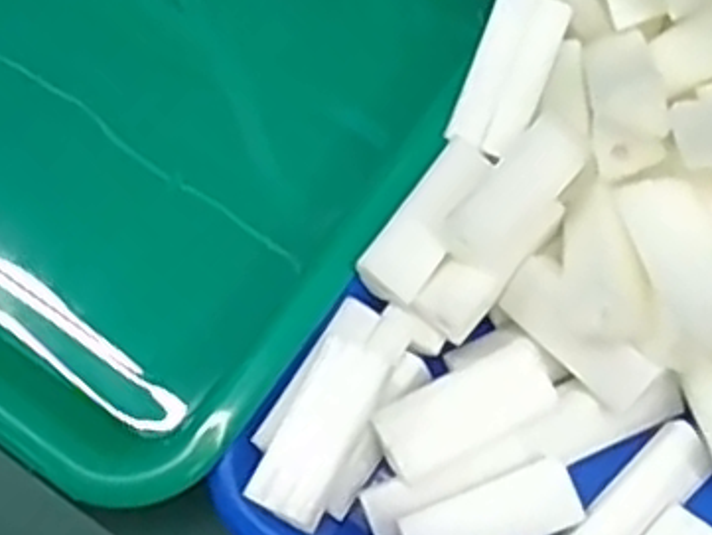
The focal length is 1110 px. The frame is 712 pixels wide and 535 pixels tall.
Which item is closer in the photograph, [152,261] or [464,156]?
[464,156]

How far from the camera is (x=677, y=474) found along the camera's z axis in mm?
285

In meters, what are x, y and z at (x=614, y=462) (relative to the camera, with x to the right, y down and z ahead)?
(0.069, 0.052, 0.295)

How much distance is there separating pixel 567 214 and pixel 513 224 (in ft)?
0.065

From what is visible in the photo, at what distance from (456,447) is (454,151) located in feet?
0.255

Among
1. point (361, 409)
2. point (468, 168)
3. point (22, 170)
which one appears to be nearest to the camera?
point (361, 409)

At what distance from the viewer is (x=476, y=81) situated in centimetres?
29.9

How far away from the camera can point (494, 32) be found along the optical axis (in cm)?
29.8

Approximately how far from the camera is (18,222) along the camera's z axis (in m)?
0.462

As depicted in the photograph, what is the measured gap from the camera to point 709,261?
0.269 metres

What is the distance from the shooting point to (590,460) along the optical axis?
29.5 cm

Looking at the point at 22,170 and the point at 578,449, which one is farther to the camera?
the point at 22,170

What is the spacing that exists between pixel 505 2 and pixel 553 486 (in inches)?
5.09

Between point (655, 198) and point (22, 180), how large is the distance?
275 mm

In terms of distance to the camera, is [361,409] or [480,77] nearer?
[361,409]

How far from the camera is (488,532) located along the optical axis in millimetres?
279

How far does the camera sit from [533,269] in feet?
0.948

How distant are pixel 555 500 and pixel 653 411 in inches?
1.50

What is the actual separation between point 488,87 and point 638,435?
0.334ft

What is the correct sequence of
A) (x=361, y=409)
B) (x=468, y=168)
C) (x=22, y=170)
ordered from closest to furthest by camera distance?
(x=361, y=409)
(x=468, y=168)
(x=22, y=170)

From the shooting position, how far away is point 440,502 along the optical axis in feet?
0.923

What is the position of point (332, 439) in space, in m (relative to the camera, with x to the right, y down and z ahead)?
(-0.005, 0.041, 0.266)

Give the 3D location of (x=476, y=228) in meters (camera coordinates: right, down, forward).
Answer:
(0.031, -0.010, 0.281)
